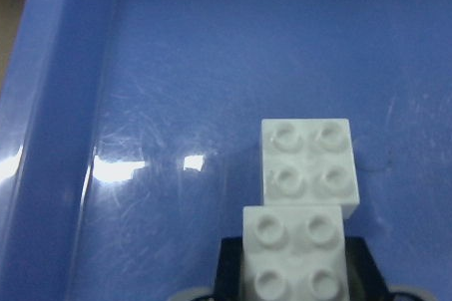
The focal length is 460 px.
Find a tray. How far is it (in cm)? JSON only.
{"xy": [209, 0], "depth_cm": 21.9}
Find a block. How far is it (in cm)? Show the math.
Location: (294, 273)
Endpoints: (244, 261), (345, 259)
Size in pixels = √((345 − 244)² + (261 − 259)²) = 101 px
True size ≈ 3.0 cm
Distance from the camera = focal length × true size / size in pixels = 460 × 3.0 / 101 = 13.7 cm
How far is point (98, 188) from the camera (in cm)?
17.2
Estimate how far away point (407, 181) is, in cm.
17.8
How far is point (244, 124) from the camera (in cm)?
18.8
